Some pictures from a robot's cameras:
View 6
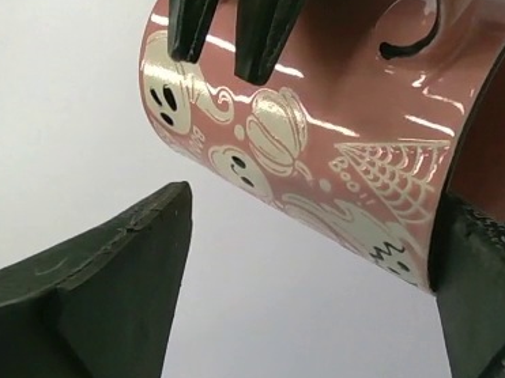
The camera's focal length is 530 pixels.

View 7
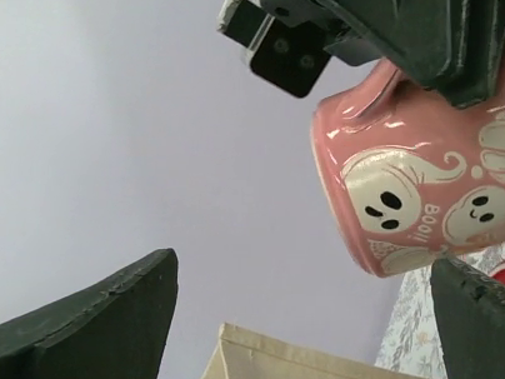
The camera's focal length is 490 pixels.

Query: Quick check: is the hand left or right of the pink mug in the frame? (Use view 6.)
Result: Left.
